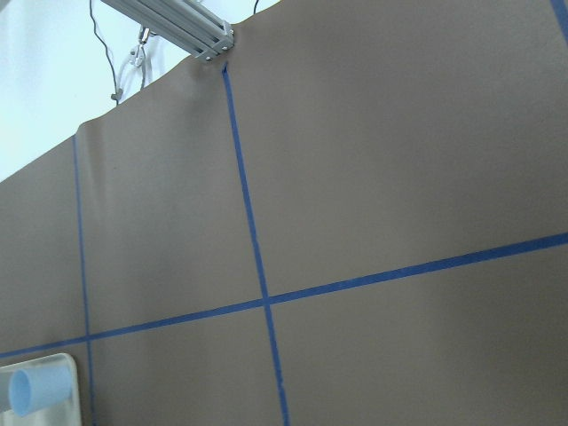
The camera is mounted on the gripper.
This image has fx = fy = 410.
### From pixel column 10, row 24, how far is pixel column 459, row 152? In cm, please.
That's roughly 147.2 cm.

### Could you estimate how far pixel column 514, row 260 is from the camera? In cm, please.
Depth: 38.6 cm.

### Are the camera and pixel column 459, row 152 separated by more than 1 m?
No.

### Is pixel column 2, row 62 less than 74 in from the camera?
Yes.

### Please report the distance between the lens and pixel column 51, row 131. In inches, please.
It's 42.5 in away.

